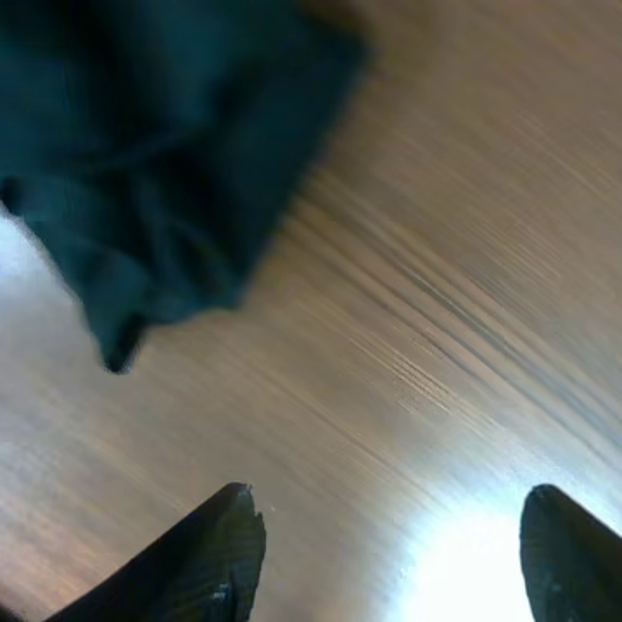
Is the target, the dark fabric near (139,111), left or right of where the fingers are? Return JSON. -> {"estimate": "left"}
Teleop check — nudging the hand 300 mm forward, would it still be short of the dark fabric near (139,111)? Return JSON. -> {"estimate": false}
